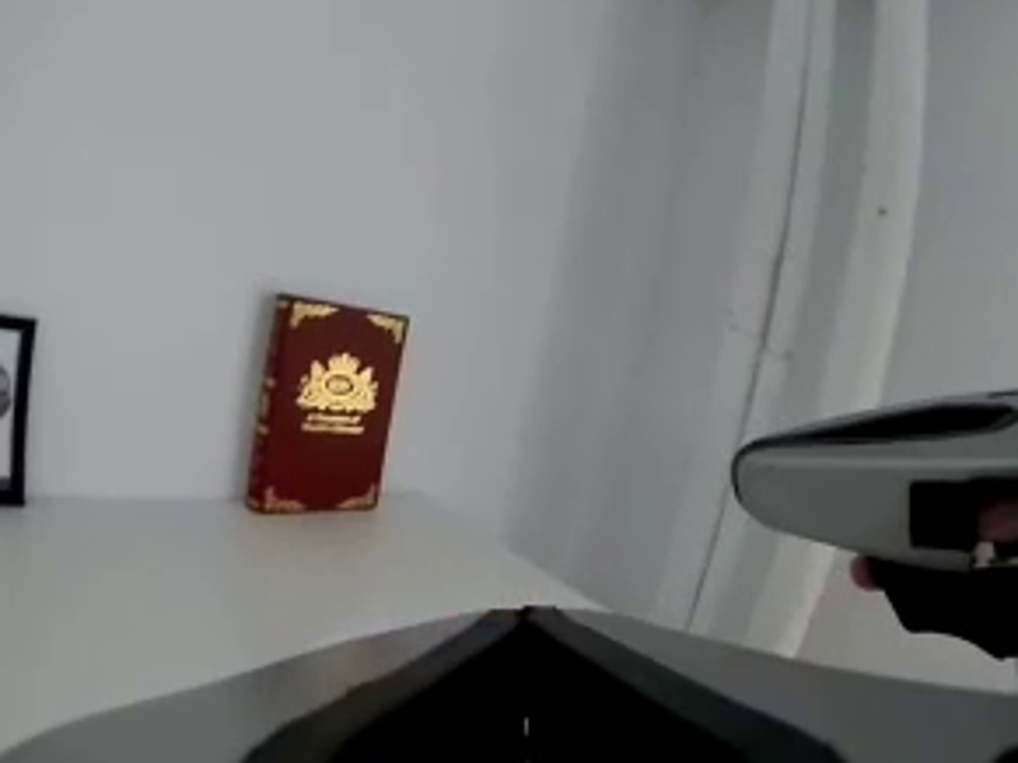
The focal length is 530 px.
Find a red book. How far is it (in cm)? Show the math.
Pixel: (330, 411)
Edges: (259, 400), (390, 423)
Apparent size = √((390 − 259)² + (423 − 400)²) = 133 px
Actual size ≈ 17.4 cm
Depth = focal length × actual size / apparent size = 530 × 17.4 / 133 = 69.3 cm
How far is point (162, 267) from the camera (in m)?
0.544
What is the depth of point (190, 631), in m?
0.354
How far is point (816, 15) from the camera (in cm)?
75.7
